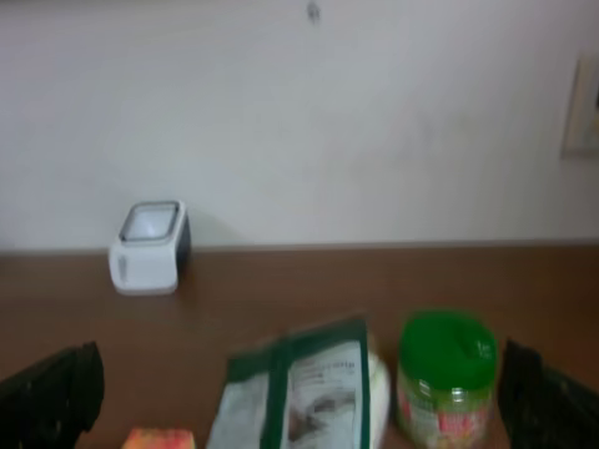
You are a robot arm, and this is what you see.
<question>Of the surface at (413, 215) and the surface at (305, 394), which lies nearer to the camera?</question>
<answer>the surface at (305, 394)</answer>
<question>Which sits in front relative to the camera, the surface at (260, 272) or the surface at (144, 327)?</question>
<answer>the surface at (144, 327)</answer>
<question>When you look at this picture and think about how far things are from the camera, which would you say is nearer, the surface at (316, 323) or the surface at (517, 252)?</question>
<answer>the surface at (316, 323)</answer>
